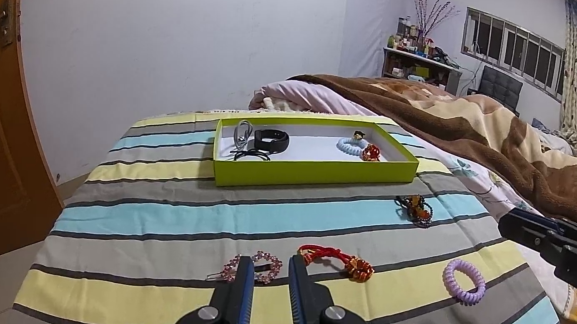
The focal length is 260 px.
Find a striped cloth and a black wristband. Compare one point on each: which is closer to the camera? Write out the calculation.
Striped cloth: pixel (133, 248), depth ≈ 21.4 cm
Black wristband: pixel (277, 143), depth ≈ 36.1 cm
Comparison: 21.4 < 36.1
Closer to the camera: striped cloth
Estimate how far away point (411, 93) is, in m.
0.907
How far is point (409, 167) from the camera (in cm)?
31.6
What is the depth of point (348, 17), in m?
1.574
